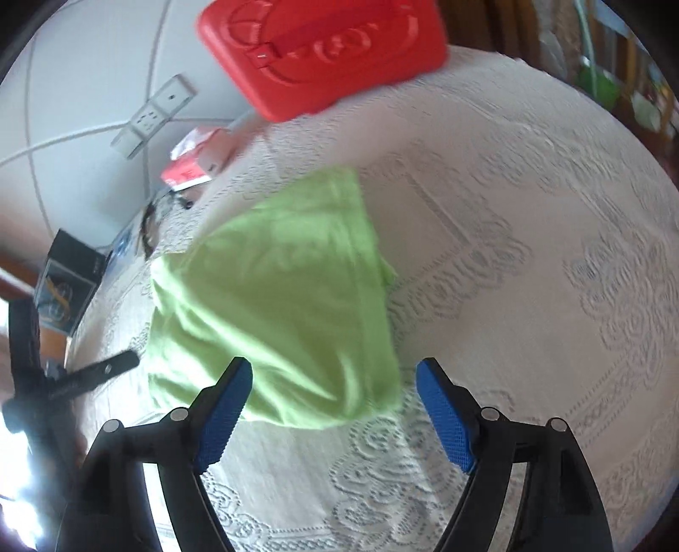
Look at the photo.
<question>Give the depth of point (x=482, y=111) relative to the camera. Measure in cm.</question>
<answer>about 21.3 cm</answer>
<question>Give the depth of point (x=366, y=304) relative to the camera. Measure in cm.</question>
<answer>about 17.0 cm</answer>
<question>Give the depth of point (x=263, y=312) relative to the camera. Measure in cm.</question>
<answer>about 18.7 cm</answer>
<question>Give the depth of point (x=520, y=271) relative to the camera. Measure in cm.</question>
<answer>about 15.1 cm</answer>
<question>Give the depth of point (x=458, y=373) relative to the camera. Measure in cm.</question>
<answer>about 14.6 cm</answer>
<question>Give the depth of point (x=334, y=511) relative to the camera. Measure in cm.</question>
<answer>about 13.7 cm</answer>
